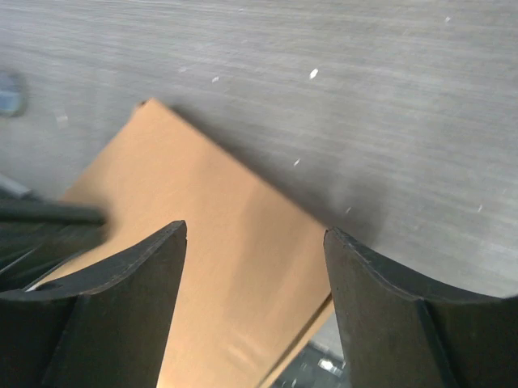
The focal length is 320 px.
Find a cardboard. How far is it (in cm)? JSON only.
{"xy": [252, 301], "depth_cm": 19.3}
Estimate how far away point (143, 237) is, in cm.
21.6
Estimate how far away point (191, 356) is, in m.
0.191
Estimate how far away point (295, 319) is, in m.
0.185
